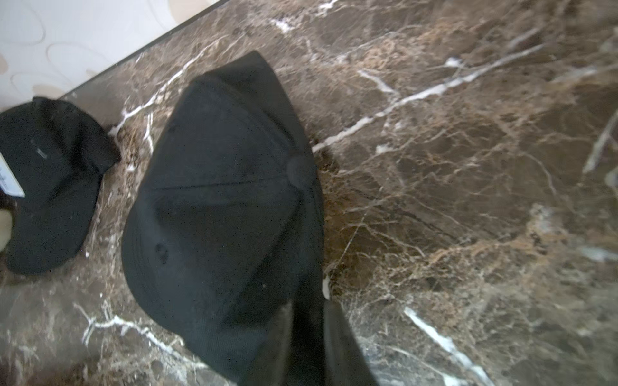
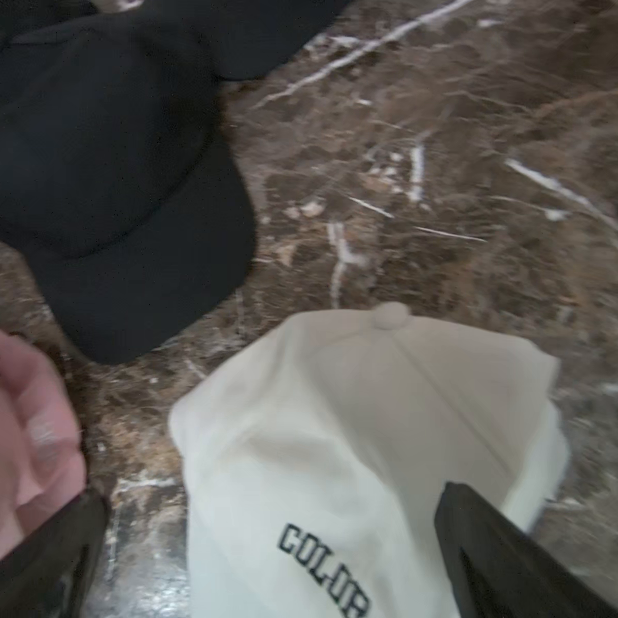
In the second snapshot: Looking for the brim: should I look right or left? left
